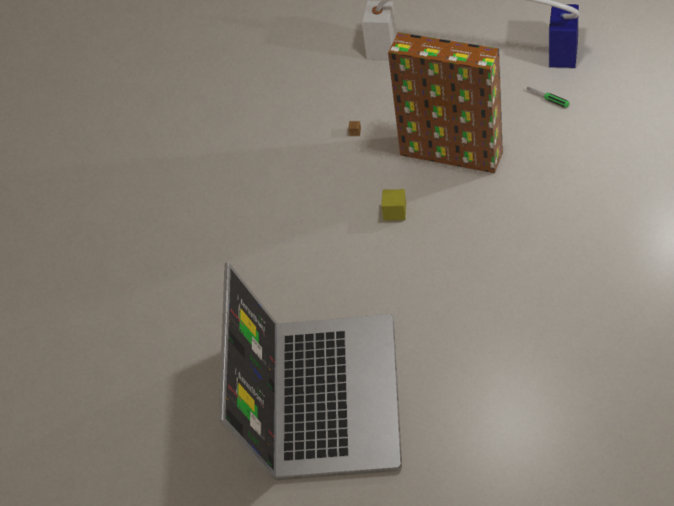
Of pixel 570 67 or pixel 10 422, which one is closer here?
pixel 10 422

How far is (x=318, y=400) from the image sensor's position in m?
2.493

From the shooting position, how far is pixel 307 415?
247.5 centimetres

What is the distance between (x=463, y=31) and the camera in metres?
3.062

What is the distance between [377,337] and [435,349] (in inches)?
4.24

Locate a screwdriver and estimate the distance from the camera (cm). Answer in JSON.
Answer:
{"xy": [552, 98], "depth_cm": 288.6}

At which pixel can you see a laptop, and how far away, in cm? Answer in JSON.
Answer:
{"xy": [308, 390], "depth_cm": 250.8}

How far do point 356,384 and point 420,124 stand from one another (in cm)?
56.3

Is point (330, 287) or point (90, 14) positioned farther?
point (90, 14)

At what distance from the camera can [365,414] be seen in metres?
2.464

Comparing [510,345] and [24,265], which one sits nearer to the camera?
[510,345]

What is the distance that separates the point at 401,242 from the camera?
2713 millimetres

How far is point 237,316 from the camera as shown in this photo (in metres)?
2.436

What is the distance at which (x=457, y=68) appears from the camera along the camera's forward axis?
2604mm

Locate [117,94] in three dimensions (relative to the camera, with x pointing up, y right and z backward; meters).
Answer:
(0.345, -0.477, -3.066)

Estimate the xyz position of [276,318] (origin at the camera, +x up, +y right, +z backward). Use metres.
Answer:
(-0.122, -0.112, -2.633)

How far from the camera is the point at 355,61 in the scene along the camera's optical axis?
9.980 feet

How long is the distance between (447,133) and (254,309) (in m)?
0.545

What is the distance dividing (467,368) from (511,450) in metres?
0.185
